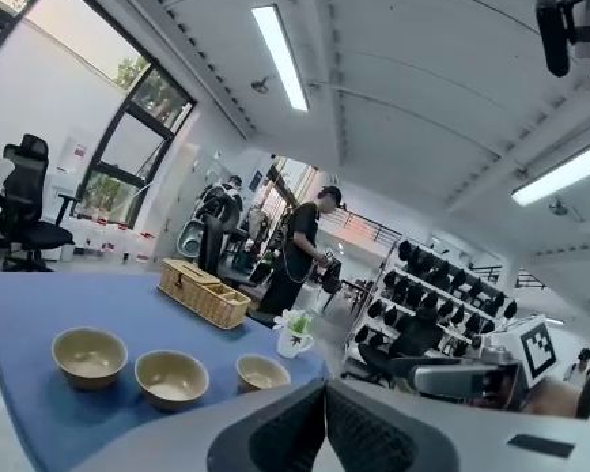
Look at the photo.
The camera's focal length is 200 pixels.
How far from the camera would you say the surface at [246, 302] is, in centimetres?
About 65.4 centimetres.
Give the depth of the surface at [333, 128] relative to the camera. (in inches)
I'd estimate 100.6 inches.
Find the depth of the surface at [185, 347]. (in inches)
Roughly 16.1 inches from the viewpoint.
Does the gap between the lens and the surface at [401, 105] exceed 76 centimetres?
yes
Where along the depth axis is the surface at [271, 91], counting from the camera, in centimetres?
Looks like 271.7 centimetres.
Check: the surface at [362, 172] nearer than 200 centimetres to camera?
no
